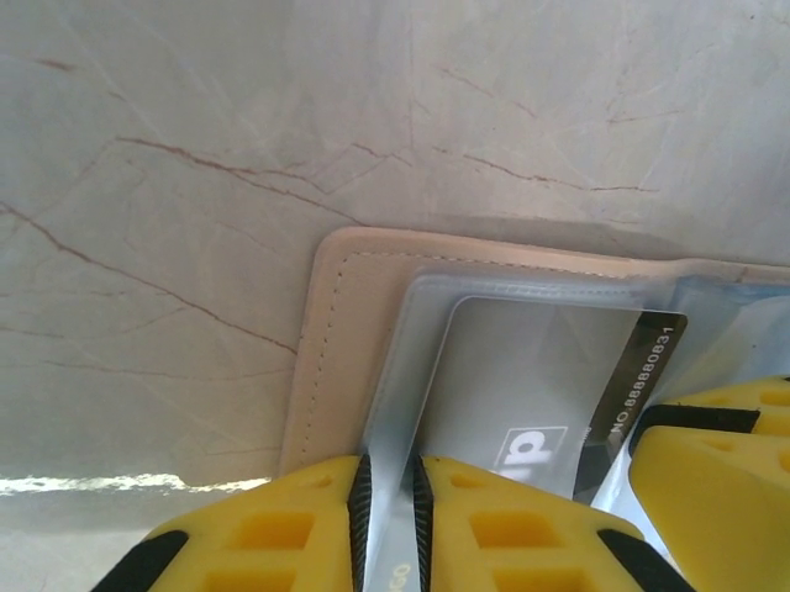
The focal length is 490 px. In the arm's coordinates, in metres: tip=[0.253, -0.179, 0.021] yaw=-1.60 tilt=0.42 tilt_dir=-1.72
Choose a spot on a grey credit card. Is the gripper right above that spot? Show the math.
Grey credit card: pixel (541, 385)
Going straight down, the gripper lands at: (392, 480)
Offset right in the picture ≈ 0.030 m
Offset up in the picture ≈ 0.016 m
Picture right, in the arm's axes = (cos(yaw), sin(yaw)) = (cos(-1.60), sin(-1.60)) = (-0.029, -1.000)
Picture up, in the arm's axes = (-sin(yaw), cos(yaw)) = (1.000, -0.029)
Move = offset right × picture right + offset up × picture up = 0.030 × (-0.029, -1.000) + 0.016 × (1.000, -0.029) = (0.015, -0.030) m
New position = tip + move = (0.253, -0.179) + (0.015, -0.030) = (0.268, -0.209) m
Distance to move = √(0.015² + (-0.030)²) = 0.034 m
Lined up (within 0.02 m)? 0.034 ≥ 0.02, so no
